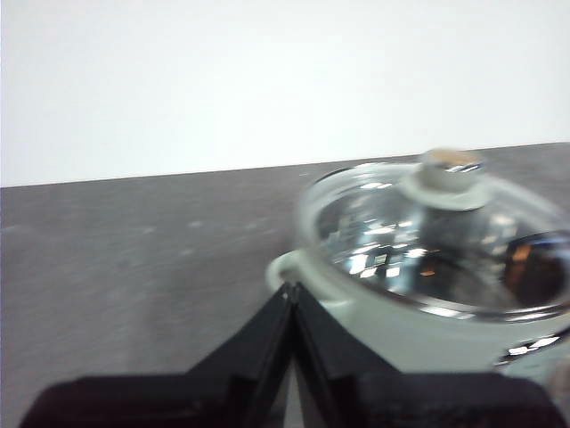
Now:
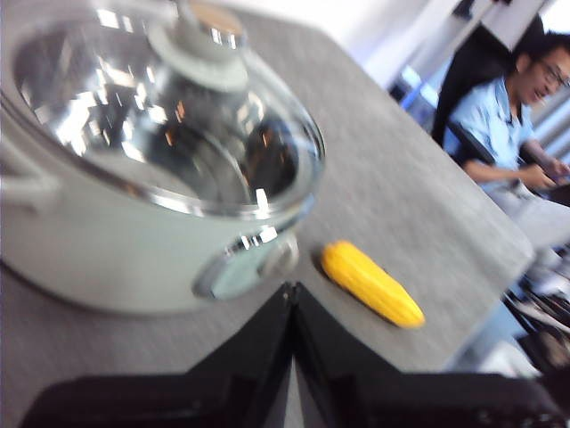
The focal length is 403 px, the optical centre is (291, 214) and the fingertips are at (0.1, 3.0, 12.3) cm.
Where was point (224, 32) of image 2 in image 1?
[466, 165]
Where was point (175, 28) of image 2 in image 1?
[420, 174]
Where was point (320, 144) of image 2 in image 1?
out of view
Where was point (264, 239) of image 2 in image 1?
[542, 344]
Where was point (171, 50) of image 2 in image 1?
[418, 191]
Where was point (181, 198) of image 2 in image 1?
[447, 304]
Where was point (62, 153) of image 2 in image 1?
[352, 281]
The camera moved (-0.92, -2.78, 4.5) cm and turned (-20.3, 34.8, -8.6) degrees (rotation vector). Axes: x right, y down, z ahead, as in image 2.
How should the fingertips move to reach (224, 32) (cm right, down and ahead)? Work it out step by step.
Same point in image 1: (466, 165)
Lens distortion: small
Corrected for the turn = (466, 165) rotated by (20.3, -34.8, 8.6) degrees = (230, 23)
Shift in y = 23 - 32 = -9 px, too small to triangulate
Depth by eye ≈ 24.6 cm
Right of the camera = (x - centre x) × depth / focal length = (224 - 291) × 24.6 / 403 = -4.1 cm
Down from the camera = (y - centre y) × depth / focal length = (32 - 214) × 24.6 / 403 = -11.1 cm
From the fingertips = (right, down, depth) - fingertips = (-4.1, -11.1, 24.6) - (0.1, 3.0, 12.3) = (-4.2, -14.1, 12.3) cm
Would closing now pinch that exact spot? no
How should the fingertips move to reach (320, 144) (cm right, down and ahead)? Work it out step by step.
Same point in image 1: out of view, so can't triangulate
Depth by eye ≈ 34.6 cm
Right of the camera = (x - centre x) × depth / focal length = (320 - 291) × 34.6 / 403 = 2.5 cm
Down from the camera = (y - centre y) × depth / focal length = (144 - 214) × 34.6 / 403 = -6.0 cm
From the fingertips = (right, down, depth) - fingertips = (2.5, -6.0, 34.6) - (0.1, 3.0, 12.3) = (2.4, -9.0, 22.3) cm
Would closing now pinch that exact spot? no
